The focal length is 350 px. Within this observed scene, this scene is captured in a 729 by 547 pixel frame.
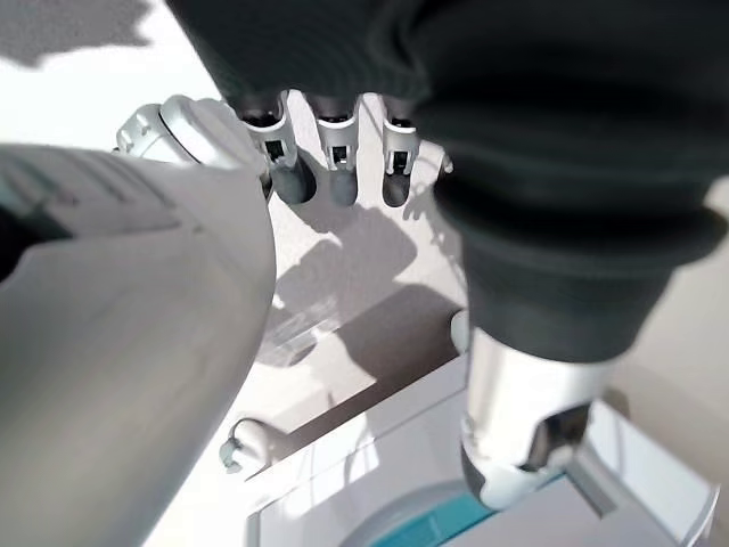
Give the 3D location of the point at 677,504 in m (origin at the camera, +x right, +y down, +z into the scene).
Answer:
(0.364, 0.232, 0.397)

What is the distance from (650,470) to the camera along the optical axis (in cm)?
43.9

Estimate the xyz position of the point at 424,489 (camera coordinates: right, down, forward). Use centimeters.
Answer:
(10.0, 28.2, 52.3)

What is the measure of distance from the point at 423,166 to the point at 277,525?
0.699 m

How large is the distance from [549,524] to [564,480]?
0.063m

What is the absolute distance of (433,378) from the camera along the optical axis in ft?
2.304

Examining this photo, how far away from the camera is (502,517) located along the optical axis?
1.448 feet

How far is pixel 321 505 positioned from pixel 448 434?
0.243m

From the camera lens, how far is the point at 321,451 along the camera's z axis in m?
0.692

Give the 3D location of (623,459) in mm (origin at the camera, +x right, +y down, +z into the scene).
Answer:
(346, 208, 457)

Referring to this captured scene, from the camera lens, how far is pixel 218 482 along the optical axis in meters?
0.849

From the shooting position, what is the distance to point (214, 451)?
2.680ft

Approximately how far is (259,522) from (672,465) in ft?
2.060

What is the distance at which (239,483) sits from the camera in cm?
72.1

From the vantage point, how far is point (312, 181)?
650mm

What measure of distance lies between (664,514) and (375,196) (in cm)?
61.2

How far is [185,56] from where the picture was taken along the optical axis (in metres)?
0.530
